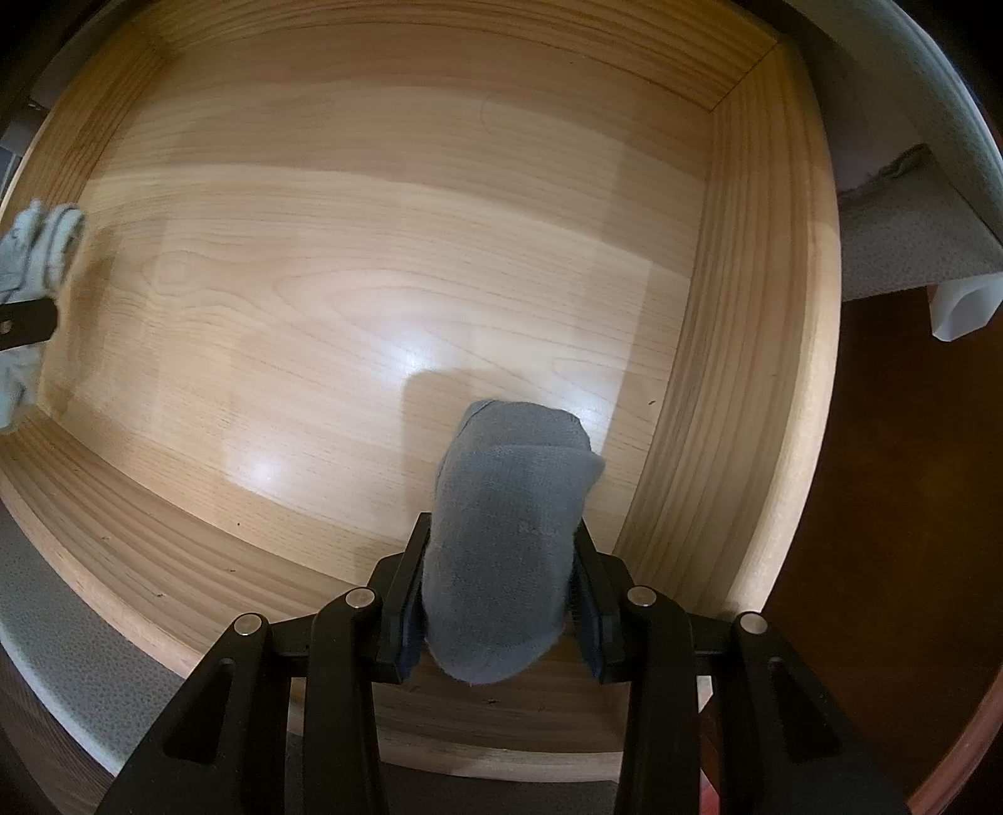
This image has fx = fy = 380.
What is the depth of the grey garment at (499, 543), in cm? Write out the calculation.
True size ≈ 3.5 cm
Edges: (431, 526), (572, 561)
Apparent size = √((572 − 431)² + (561 − 526)²) = 145 px
Depth = focal length × true size / apparent size = 380 × 3.5 / 145 = 9.2 cm
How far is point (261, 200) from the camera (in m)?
0.122
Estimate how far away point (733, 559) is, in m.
0.084
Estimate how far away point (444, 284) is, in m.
0.134
